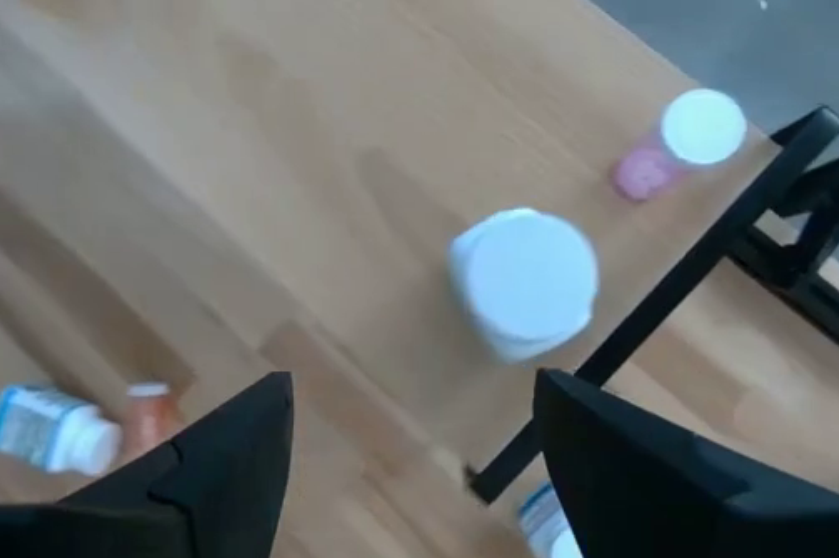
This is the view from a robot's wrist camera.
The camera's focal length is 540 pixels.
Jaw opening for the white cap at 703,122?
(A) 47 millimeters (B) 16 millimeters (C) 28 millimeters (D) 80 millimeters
(C) 28 millimeters
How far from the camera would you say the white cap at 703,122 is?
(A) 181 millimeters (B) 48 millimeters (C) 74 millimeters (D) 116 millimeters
(A) 181 millimeters
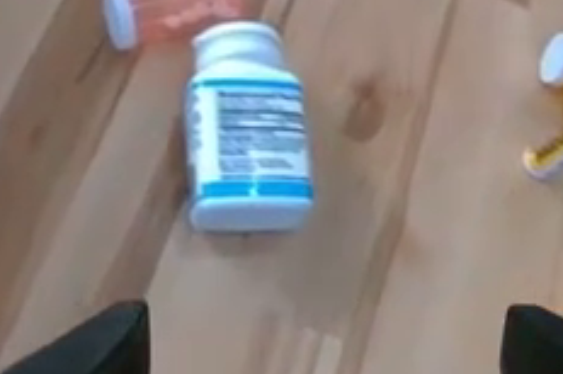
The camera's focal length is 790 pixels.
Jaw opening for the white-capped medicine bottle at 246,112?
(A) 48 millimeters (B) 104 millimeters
(A) 48 millimeters
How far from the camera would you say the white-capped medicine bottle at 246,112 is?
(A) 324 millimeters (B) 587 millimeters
(A) 324 millimeters
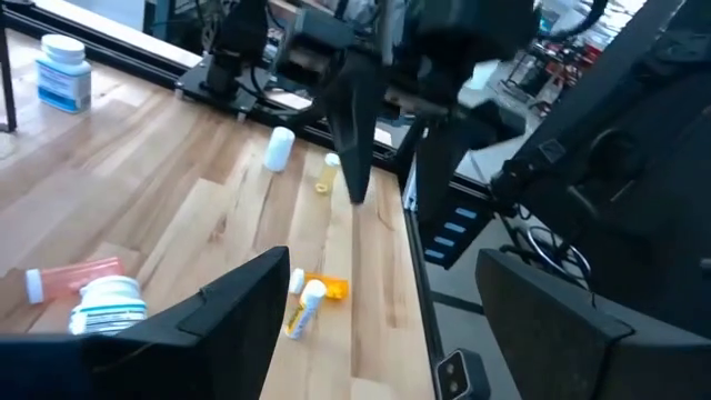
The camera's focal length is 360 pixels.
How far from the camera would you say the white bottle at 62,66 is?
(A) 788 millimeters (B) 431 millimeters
(B) 431 millimeters
